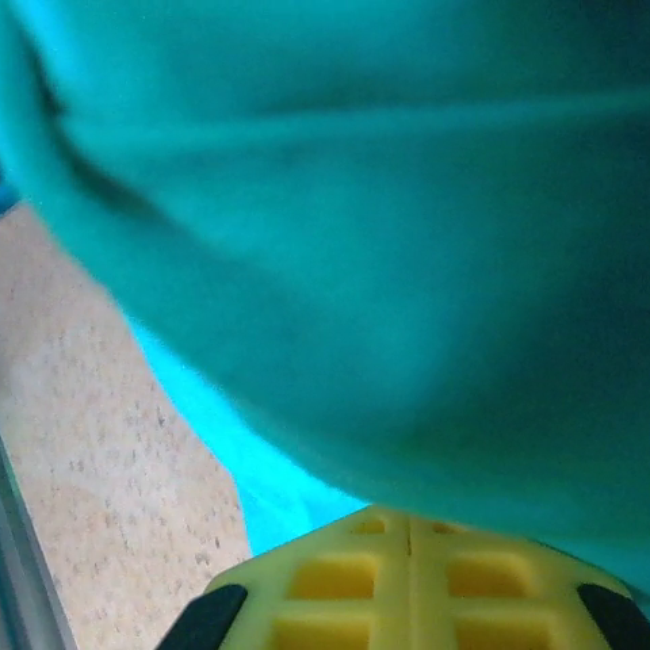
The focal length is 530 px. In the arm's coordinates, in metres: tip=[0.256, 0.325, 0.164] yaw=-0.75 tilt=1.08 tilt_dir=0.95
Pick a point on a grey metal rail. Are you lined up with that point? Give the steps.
Grey metal rail: pixel (7, 555)
Going straight down, the gripper lands at: (495, 619)
Error right in the picture ~ -0.263 m
Error up in the picture ~ 0.039 m
Picture right, in the arm's axes = (cos(yaw), sin(yaw)) = (cos(-0.75), sin(-0.75)) = (0.732, -0.682)
Picture up, in the arm's axes = (-sin(yaw), cos(yaw)) = (0.682, 0.732)
Move = error right * picture right + error up * picture up = -0.263 * (0.732, -0.682) + 0.039 * (0.682, 0.732) = (-0.166, 0.208) m
New position = tip + move = (0.256, 0.325) + (-0.166, 0.208) = (0.090, 0.533) m
Length of the move = sqrt((-0.166)**2 + 0.208**2) = 0.266 m
Lined up (within 0.02 m)? 0.266 >= 0.02, so no
